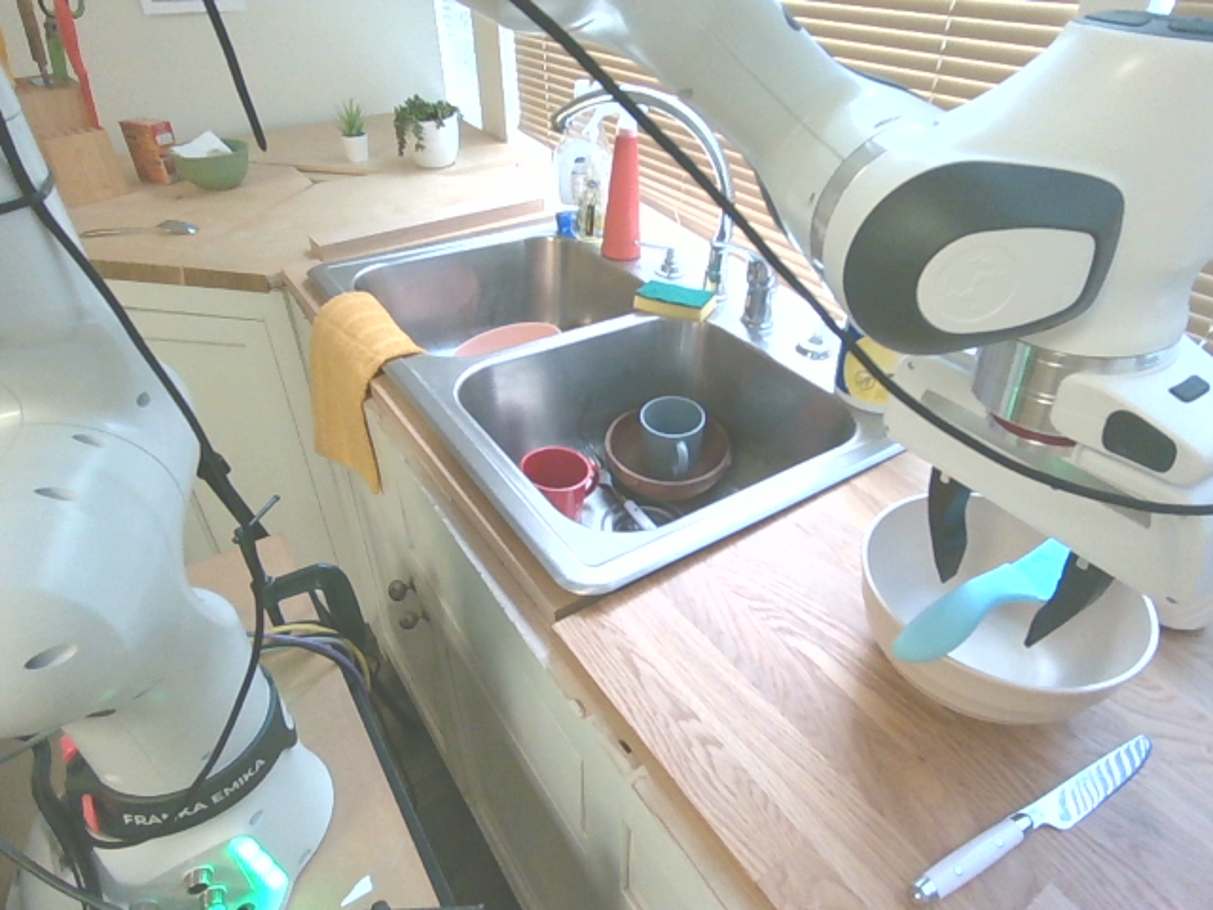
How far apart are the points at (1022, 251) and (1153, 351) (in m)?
0.103
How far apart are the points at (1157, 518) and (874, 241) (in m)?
0.205
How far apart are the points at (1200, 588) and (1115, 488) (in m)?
0.057
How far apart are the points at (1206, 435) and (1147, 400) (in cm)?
2.6
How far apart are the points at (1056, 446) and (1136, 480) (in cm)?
4.1
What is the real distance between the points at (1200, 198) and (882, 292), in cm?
12.6
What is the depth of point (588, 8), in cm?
27.2
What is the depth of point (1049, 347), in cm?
34.9
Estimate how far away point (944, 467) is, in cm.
47.0
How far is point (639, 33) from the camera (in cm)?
33.0
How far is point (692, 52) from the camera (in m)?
0.349
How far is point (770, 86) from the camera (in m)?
0.367
